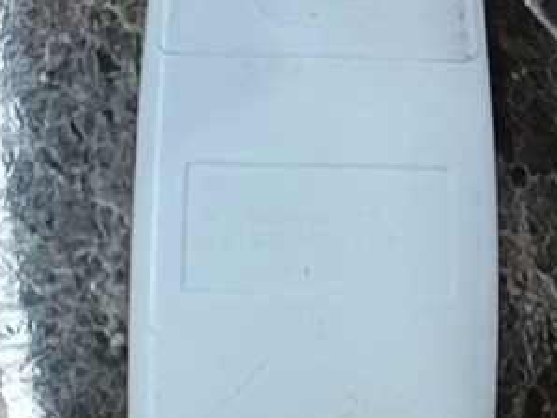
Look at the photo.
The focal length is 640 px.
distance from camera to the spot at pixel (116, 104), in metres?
0.108 metres

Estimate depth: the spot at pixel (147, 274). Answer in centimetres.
8.9 centimetres

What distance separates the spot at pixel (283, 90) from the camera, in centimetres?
9.1 centimetres

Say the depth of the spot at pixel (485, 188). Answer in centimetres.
9.0 centimetres

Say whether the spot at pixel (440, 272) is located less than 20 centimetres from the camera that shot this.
Yes

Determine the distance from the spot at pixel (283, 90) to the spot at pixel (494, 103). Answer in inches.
1.7 inches

